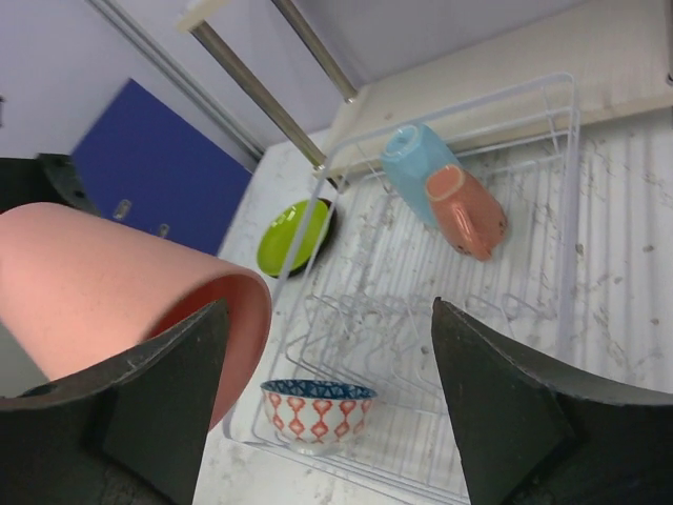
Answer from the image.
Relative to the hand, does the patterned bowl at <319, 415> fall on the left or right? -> left
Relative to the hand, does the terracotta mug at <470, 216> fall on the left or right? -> right
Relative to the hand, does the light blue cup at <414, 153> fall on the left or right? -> right
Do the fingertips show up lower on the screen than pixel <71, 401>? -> no
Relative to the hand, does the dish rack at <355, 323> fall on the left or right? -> right
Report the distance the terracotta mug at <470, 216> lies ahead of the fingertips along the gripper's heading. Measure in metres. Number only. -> 0.21
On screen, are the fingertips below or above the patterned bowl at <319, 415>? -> above
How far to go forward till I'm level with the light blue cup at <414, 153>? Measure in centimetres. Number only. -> 29
